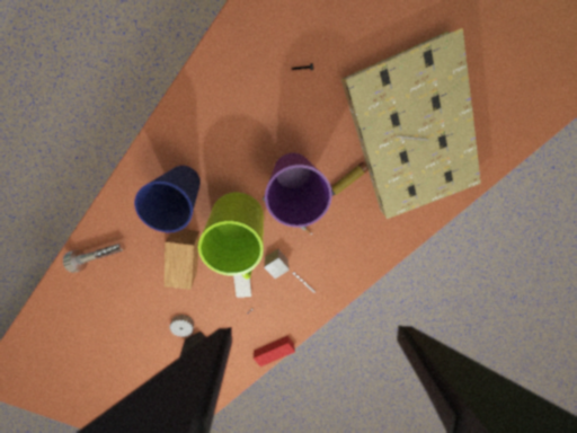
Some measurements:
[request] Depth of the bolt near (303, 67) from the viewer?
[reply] Around 0.417 metres
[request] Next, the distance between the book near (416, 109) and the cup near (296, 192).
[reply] Around 0.212 metres
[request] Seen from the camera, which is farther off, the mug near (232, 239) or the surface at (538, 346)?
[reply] The surface at (538, 346)
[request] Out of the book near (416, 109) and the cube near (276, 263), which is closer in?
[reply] The book
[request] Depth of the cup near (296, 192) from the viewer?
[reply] Around 0.486 metres
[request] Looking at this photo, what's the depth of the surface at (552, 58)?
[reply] Around 0.436 metres
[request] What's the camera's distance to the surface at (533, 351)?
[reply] Around 1.773 metres
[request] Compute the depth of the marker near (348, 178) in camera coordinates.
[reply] Around 0.484 metres
